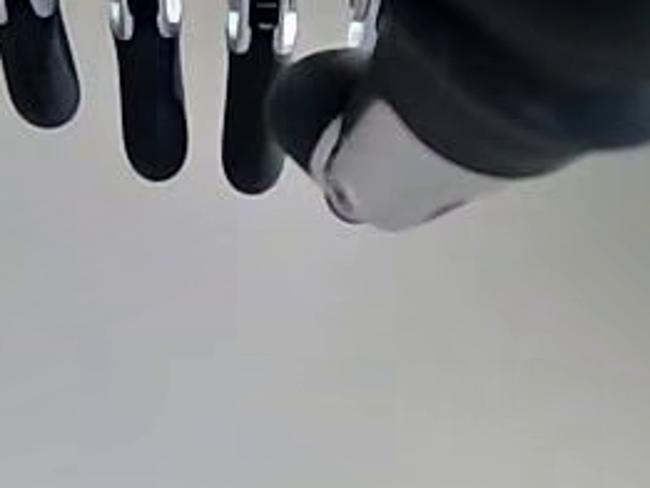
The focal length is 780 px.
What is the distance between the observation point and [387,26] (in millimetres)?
82

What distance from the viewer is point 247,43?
17.5cm

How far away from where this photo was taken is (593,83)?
7.6 centimetres

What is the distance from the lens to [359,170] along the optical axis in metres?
0.114

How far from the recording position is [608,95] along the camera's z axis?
0.077 meters

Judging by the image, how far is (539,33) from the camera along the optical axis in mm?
72

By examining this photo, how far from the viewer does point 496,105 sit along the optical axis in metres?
0.082

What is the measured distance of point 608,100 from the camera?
7.8 centimetres

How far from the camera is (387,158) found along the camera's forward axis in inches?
4.19
